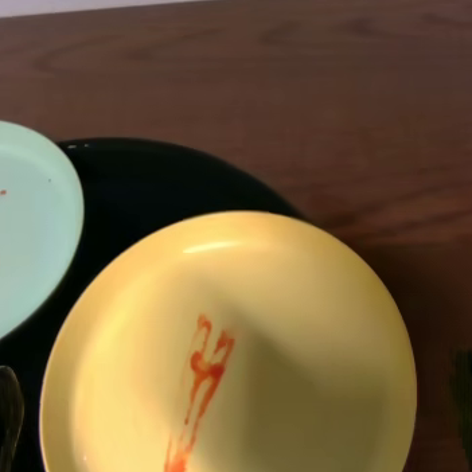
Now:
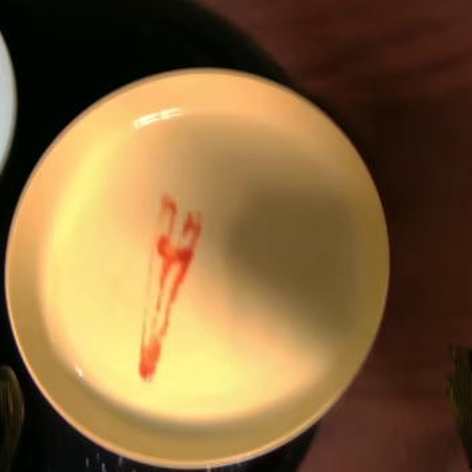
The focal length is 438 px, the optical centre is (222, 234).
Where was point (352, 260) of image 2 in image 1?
[380, 378]
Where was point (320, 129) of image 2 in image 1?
[342, 259]
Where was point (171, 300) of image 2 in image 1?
[200, 415]
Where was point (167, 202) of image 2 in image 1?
[203, 321]
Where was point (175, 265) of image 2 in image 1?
[206, 380]
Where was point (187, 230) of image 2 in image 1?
[220, 348]
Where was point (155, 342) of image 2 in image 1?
[180, 459]
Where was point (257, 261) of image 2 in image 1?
[286, 380]
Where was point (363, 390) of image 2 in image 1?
out of view
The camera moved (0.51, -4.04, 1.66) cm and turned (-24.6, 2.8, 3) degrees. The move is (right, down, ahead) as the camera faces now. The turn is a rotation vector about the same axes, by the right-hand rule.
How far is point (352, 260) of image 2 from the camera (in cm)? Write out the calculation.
Match in image 1: (380, 378)
Lens distortion: small
Corrected for the turn = (380, 378) rotated by (24.6, -2.8, -3) degrees = (352, 177)
Shift in y = 177 - 260 = -83 px
Pixels from centre = 177 - 234 = -57 px
Depth = (focal length * move down - pixels from centre * move ahead) / shift = (438 * (-4.04) - (-57) * 1.66) / (-83) = (-1769.52 - (-94.62)) / (-83) = -1674.9 / (-83) = 20.2 cm
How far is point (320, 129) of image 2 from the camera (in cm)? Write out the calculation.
Match in image 1: (342, 259)
Lens distortion: small
Corrected for the turn = (342, 259) rotated by (24.6, -2.8, -3) degrees = (323, 57)
Shift in y = 57 - 129 = -72 px
Pixels from centre = 57 - 234 = -177 px
Depth = (focal length * move down - pixels from centre * move ahead) / shift = (438 * (-4.04) - (-177) * 1.66) / (-72) = (-1769.52 - (-293.82)) / (-72) = -1475.7 / (-72) = 20.5 cm
